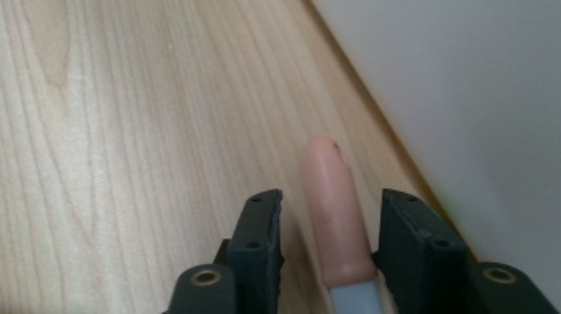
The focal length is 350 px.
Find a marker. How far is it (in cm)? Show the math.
Position in the image: (347, 268)
Edge pixels: (321, 270), (370, 258)
Size in the image = sqrt((370 - 321)**2 + (270 - 258)**2) = 50 px
True size ~ 1.3 cm
Depth = focal length * true size / size in the image = 350 * 1.3 / 50 = 9.1 cm
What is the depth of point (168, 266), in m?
0.109
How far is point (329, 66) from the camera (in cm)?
13.5
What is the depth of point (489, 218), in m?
0.102
